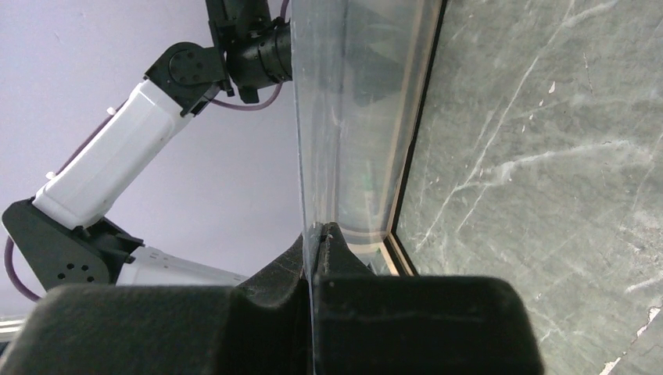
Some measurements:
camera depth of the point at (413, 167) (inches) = 15
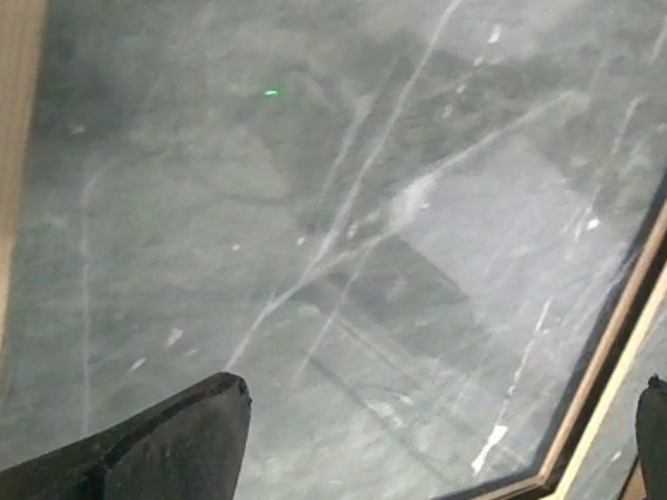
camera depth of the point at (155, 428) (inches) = 4
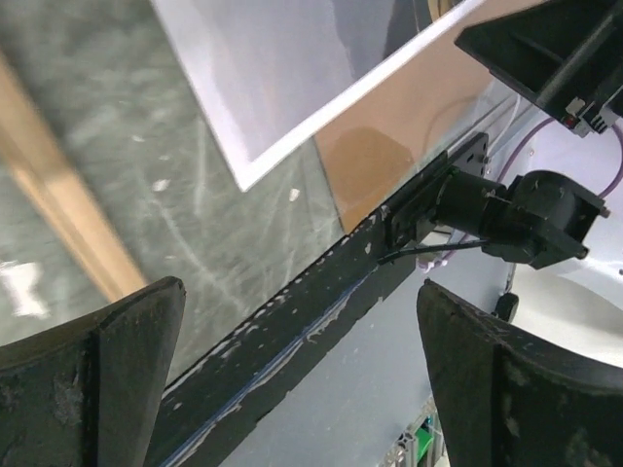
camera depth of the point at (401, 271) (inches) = 19
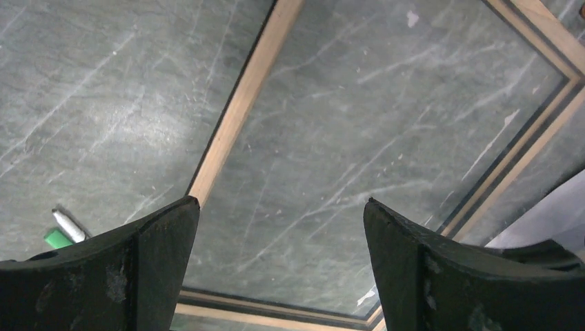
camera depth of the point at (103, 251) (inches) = 3
